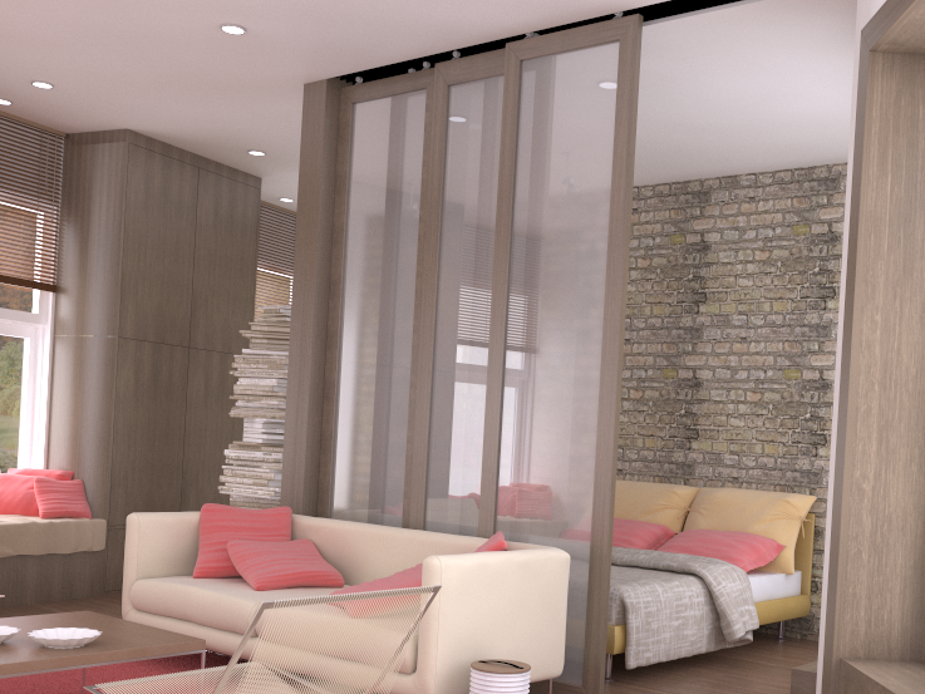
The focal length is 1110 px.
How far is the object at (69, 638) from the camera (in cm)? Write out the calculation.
Endpoints: (28, 635), (101, 635)
True size ≈ 26.4 cm
Size in pixels = 101 − 28 = 73 px
Distance = focal length × true size / size in pixels = 1110 × 26.4 / 73 = 401.4 cm
